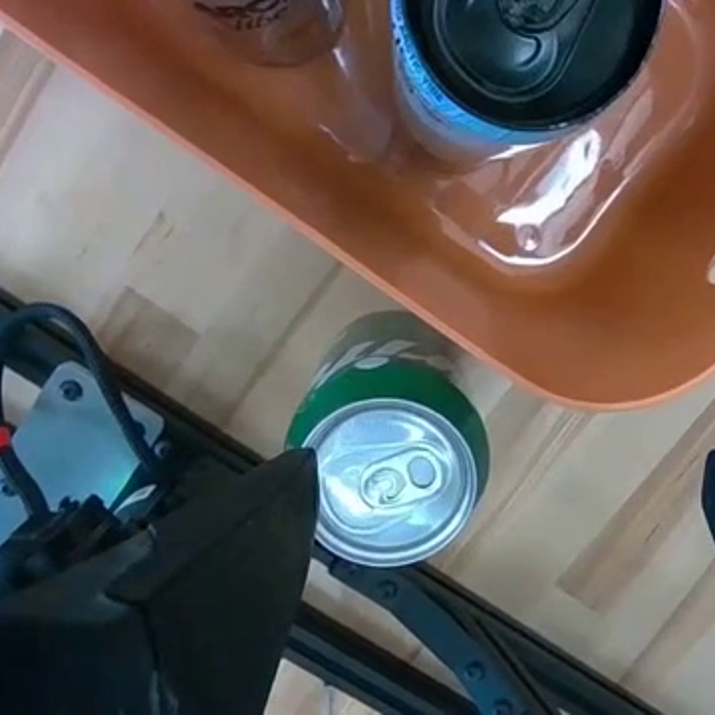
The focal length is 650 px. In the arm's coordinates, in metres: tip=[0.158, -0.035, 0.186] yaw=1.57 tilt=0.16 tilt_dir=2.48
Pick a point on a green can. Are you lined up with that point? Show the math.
Green can: pixel (386, 420)
Going straight down, the gripper lands at: (439, 312)
Offset right in the picture ≈ -0.024 m
Offset up in the picture ≈ -0.014 m
Picture right, in the arm's axes = (cos(yaw), sin(yaw)) = (cos(1.57), sin(1.57)) = (0.001, 1.000)
Picture up, in the arm's axes = (-sin(yaw), cos(yaw)) = (-1.000, 0.001)
Move = offset right × picture right + offset up × picture up = -0.024 × (0.001, 1.000) + (-0.014) × (-1.000, 0.001) = (0.014, -0.024) m
New position = tip + move = (0.158, -0.035) + (0.014, -0.024) = (0.172, -0.059) m
Length of the move = √(0.014² + (-0.024)²) = 0.028 m
Lined up (within 0.02 m)? 0.028 ≥ 0.02, so no
